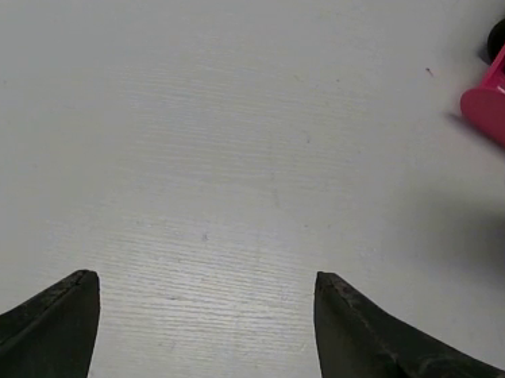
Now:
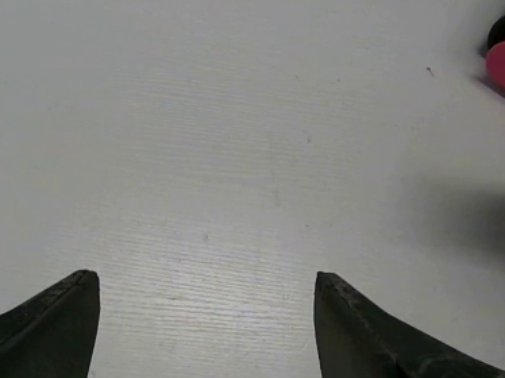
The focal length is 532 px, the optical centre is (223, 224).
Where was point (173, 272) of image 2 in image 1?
[172, 272]
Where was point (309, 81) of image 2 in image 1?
[309, 82]
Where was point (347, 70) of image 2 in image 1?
[347, 71]
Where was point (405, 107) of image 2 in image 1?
[405, 108]
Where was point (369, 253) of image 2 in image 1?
[368, 254]
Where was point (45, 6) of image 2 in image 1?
[45, 4]
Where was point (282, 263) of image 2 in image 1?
[282, 264]
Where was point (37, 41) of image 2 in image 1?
[37, 40]
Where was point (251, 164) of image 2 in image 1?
[251, 164]
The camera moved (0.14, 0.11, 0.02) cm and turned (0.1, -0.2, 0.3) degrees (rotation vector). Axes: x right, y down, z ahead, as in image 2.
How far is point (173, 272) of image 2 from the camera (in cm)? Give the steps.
Match in image 1: (172, 272)
Lens distortion: small
Corrected for the turn = (172, 272) rotated by (-0.1, 0.2, -0.3) degrees = (174, 273)
Parallax in x = 174 - 173 = 1 px, too small to triangulate
Estimated depth ≈ 38.6 cm
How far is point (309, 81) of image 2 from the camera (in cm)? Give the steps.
Match in image 1: (309, 82)
Lens distortion: small
Corrected for the turn = (309, 82) rotated by (-0.1, 0.2, -0.3) degrees = (310, 82)
Parallax in x = 310 - 309 = 1 px, too small to triangulate
Estimated depth ≈ 45.4 cm
